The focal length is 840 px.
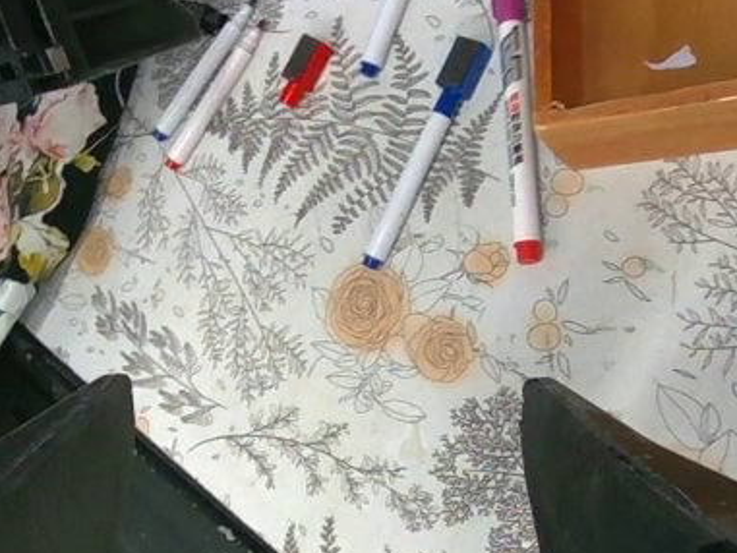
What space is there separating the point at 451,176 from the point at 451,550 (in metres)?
0.152

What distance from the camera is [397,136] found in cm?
37.4

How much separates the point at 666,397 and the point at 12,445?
0.248m

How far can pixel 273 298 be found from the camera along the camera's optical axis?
0.390 metres

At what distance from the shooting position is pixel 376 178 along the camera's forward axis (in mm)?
375

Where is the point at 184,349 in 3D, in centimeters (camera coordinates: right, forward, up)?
(-9.1, 41.1, -3.6)

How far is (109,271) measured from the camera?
1.467 feet

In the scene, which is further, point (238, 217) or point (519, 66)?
point (238, 217)

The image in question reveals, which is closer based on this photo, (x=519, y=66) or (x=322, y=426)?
(x=519, y=66)

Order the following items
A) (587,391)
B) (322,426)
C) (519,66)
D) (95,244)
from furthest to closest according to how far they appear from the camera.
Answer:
(95,244) → (322,426) → (519,66) → (587,391)

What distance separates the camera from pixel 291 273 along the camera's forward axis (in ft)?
1.275

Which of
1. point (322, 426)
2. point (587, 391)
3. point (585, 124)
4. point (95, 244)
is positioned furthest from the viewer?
point (95, 244)

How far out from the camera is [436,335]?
0.348 metres

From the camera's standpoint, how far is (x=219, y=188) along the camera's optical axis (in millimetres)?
419

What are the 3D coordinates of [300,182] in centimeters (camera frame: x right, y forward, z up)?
(-3.2, 39.5, 4.4)

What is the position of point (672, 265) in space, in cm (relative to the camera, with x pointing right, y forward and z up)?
(10.9, 30.8, 0.4)

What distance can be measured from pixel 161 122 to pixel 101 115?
3.7 cm

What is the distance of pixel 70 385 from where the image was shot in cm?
44.9

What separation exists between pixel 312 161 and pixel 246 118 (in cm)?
4.9

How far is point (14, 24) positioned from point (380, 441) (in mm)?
213

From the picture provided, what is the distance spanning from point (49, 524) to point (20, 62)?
23.8cm

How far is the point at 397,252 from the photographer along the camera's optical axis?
36.4 cm

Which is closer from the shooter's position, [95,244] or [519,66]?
[519,66]
